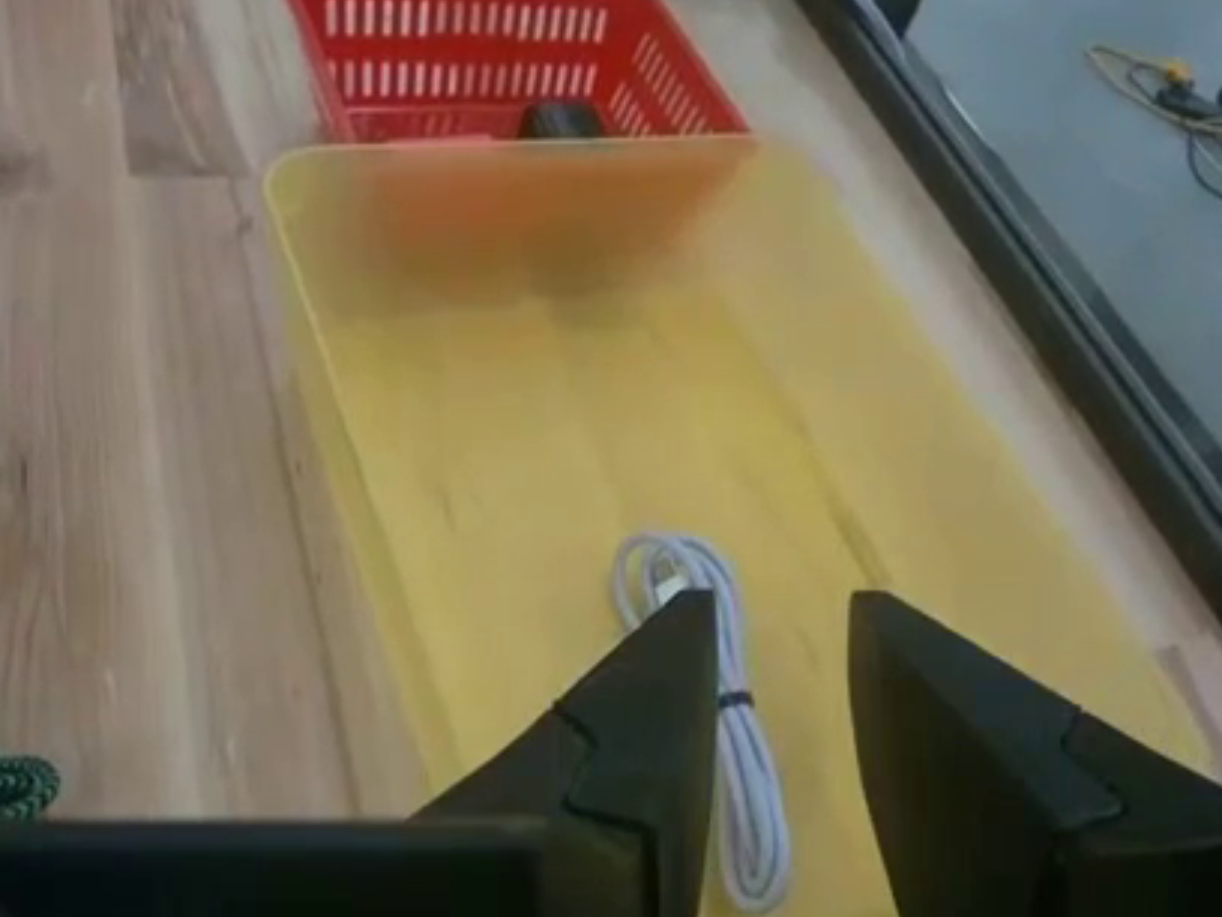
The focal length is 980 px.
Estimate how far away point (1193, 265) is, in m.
2.331
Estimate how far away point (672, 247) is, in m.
0.384
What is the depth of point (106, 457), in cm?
27.7
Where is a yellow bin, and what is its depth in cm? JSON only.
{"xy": [612, 346], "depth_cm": 36.5}
